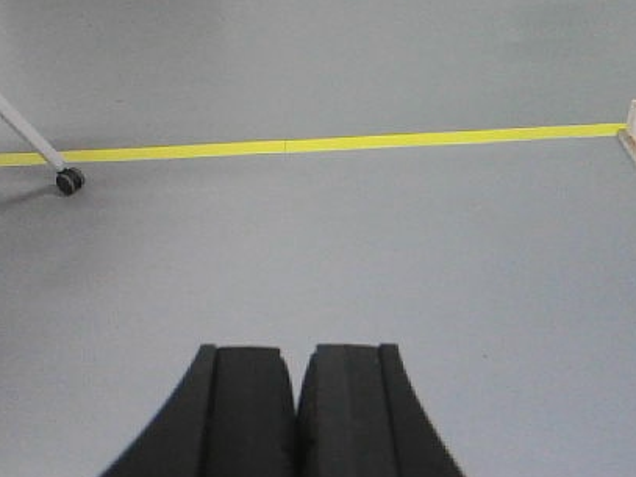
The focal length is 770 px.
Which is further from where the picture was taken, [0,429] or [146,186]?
[146,186]

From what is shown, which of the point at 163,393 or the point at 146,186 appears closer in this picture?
the point at 163,393

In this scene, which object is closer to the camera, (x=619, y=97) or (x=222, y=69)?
(x=619, y=97)

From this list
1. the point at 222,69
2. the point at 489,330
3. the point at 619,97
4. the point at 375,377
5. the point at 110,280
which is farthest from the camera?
the point at 222,69

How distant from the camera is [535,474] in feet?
3.645

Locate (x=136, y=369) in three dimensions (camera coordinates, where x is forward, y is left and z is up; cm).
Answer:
(130.0, 30.2, -21.8)

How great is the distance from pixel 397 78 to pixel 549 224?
2.290 feet

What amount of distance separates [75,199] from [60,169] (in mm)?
73

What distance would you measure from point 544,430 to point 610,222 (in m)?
0.538

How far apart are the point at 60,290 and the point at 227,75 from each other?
0.898m

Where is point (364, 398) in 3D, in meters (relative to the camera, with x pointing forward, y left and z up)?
(0.115, -0.007, -0.023)

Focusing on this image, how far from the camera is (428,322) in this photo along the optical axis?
1.352 meters

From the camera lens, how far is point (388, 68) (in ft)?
6.937

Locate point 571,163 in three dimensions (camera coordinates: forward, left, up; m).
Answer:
(1.701, -0.551, 0.164)

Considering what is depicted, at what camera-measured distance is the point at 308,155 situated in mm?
1786

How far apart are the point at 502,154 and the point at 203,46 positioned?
3.325 ft

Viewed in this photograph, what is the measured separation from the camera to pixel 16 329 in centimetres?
139.1

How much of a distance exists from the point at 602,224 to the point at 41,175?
122.4cm

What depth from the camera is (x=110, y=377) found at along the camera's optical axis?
4.233 ft

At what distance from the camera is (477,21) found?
7.610ft

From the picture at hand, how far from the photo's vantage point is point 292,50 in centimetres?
223.2

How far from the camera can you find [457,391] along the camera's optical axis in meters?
1.230

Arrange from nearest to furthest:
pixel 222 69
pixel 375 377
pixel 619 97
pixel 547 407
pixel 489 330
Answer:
pixel 375 377 → pixel 547 407 → pixel 489 330 → pixel 619 97 → pixel 222 69
